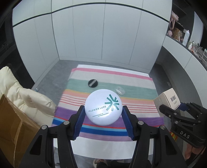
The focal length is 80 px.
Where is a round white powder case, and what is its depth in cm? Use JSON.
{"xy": [103, 107], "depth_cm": 10.9}
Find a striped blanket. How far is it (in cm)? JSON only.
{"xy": [136, 76], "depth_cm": 51.4}
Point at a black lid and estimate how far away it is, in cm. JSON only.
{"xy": [93, 83], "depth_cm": 43.0}
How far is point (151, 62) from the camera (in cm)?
111.2
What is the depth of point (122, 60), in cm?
123.9
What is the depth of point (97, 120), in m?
0.102
